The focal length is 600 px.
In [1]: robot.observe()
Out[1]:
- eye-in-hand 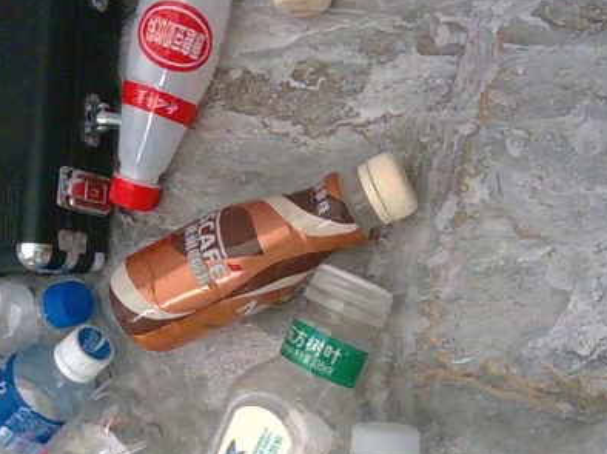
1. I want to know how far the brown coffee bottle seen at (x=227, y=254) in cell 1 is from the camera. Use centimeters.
The range from the camera to the brown coffee bottle seen at (x=227, y=254) in cell 1 is 29 cm.
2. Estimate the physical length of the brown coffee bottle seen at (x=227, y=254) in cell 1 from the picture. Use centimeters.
In the real world, the longest dimension of the brown coffee bottle seen at (x=227, y=254) in cell 1 is about 16 cm.
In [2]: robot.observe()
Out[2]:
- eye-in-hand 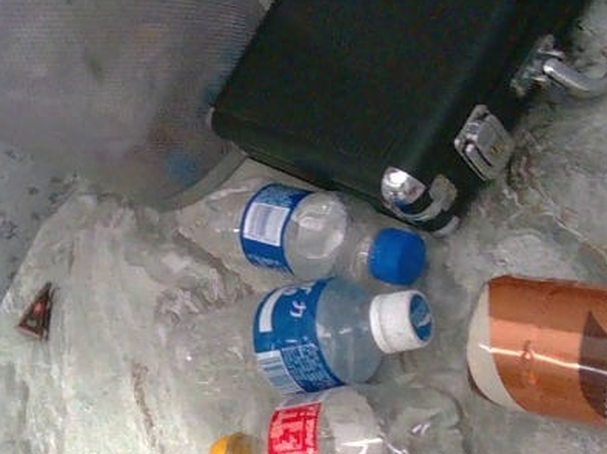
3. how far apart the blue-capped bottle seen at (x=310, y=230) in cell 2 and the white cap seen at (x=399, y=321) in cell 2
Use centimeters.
The actual distance between the blue-capped bottle seen at (x=310, y=230) in cell 2 and the white cap seen at (x=399, y=321) in cell 2 is close to 8 cm.
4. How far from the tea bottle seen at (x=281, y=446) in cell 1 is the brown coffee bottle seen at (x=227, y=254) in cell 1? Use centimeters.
The distance separating the brown coffee bottle seen at (x=227, y=254) in cell 1 and the tea bottle seen at (x=281, y=446) in cell 1 is roughly 9 cm.
